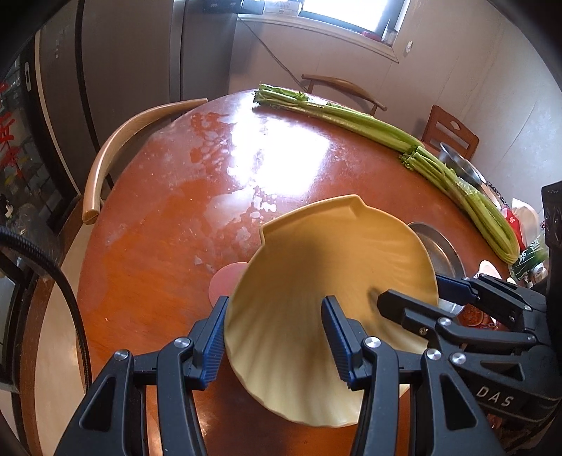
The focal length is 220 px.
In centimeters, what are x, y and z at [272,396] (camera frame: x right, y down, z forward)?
(-0.4, 7.9, 9.2)

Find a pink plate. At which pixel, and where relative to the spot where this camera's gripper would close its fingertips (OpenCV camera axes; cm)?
(224, 284), offset (-4.0, -0.6, 2.4)

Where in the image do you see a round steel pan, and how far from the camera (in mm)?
[439,253], 257 mm

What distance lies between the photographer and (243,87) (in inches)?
40.23

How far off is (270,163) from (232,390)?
0.890ft

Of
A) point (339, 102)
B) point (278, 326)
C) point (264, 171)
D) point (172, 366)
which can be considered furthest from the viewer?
point (339, 102)

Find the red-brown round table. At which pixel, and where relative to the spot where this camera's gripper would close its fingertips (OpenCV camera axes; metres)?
[168,217], offset (-0.117, -0.064, 0.075)

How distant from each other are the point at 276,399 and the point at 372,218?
0.13 m

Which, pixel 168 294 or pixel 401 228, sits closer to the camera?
pixel 401 228

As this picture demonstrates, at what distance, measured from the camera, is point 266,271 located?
0.392 feet

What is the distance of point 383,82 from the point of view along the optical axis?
0.87 meters

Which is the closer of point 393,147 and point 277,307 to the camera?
point 277,307

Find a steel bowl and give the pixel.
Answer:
(460,164)

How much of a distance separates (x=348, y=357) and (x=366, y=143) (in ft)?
1.48

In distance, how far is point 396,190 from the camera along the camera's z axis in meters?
0.32

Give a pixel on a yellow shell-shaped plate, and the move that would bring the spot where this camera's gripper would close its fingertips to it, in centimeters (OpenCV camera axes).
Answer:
[333,253], offset (3.8, -2.9, 1.3)

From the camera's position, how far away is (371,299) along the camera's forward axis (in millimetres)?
140

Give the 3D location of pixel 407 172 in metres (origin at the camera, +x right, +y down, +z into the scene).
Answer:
(0.271, -0.153, 0.377)

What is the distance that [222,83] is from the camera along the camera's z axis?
0.91 m

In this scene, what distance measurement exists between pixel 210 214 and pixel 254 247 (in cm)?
6.1

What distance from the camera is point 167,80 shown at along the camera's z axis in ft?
1.55

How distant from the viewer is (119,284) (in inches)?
6.15
